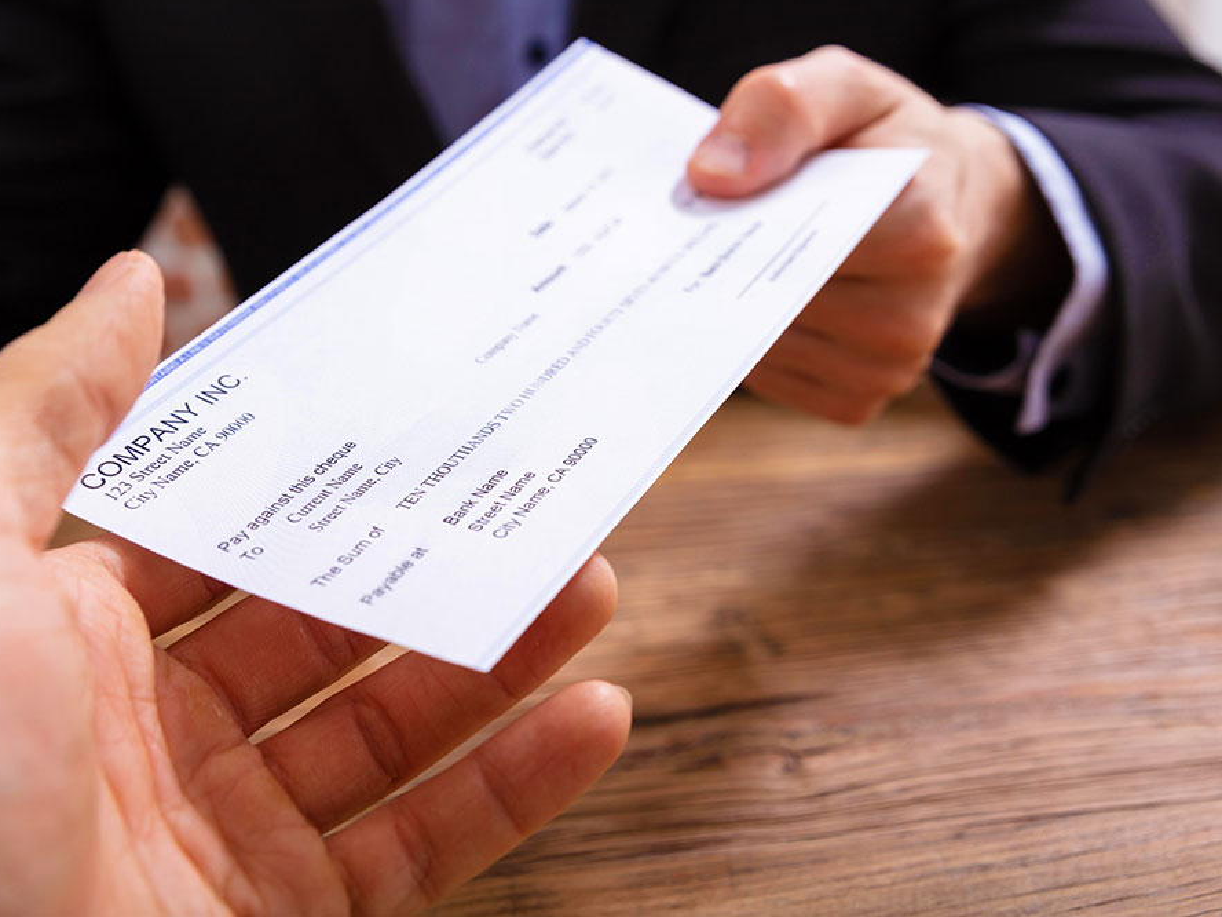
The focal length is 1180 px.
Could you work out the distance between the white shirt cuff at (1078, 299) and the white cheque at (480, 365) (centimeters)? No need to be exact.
~18 centimeters
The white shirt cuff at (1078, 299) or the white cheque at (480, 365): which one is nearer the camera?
the white cheque
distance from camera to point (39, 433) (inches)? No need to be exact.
~6 inches
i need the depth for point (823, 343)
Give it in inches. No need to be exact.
~12 inches
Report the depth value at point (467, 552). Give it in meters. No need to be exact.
~0.19 meters
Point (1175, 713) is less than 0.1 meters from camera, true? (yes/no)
no
